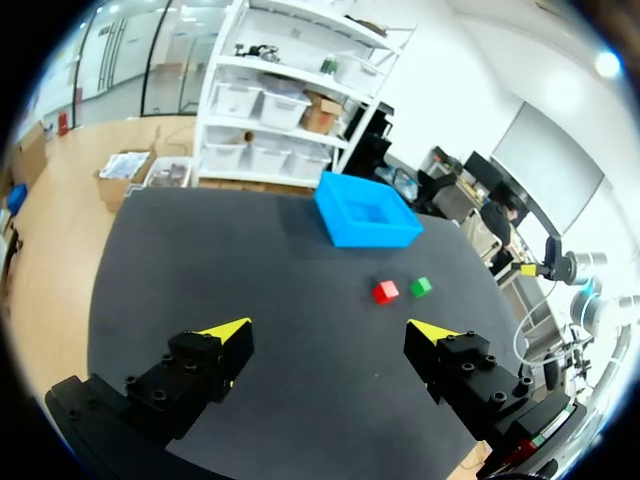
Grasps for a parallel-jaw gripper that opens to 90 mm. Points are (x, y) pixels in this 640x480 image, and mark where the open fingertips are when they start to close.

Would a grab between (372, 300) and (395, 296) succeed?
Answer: Yes

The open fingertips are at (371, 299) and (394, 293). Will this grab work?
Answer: Yes

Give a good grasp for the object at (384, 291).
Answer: [[372, 277], [390, 314]]

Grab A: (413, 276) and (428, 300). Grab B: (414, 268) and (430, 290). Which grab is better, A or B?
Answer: A

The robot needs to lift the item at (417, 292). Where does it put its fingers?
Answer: [[410, 278], [423, 302]]

